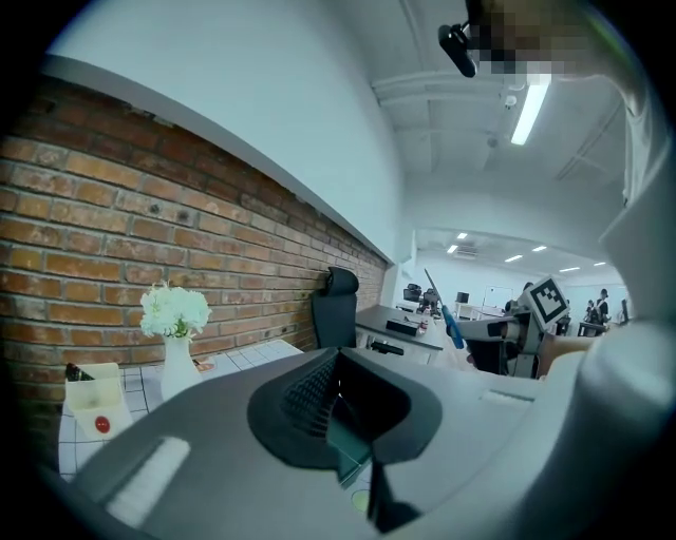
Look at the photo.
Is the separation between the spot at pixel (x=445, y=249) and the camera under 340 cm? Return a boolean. False
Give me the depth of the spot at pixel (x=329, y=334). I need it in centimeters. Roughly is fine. Roughly 85 cm
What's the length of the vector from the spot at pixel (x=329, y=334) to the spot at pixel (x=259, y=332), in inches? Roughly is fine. Roughly 15 in
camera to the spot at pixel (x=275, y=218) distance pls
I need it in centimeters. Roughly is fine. Roughly 62 cm
